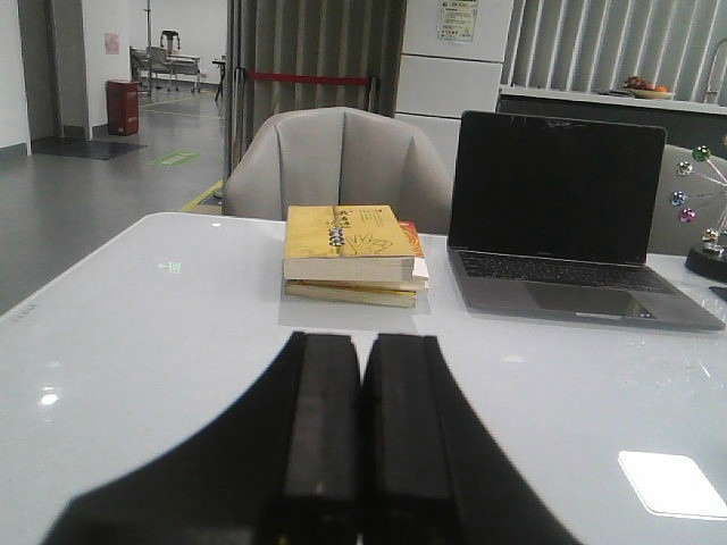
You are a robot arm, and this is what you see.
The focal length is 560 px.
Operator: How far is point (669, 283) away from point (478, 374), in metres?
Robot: Around 0.415 metres.
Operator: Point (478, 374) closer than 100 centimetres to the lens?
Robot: Yep.
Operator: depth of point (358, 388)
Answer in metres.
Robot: Around 0.098 metres.
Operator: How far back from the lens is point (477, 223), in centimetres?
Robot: Around 84.5 centimetres.
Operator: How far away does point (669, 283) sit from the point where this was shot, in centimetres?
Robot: Around 78.1 centimetres.
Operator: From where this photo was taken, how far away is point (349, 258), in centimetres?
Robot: Around 60.8 centimetres.
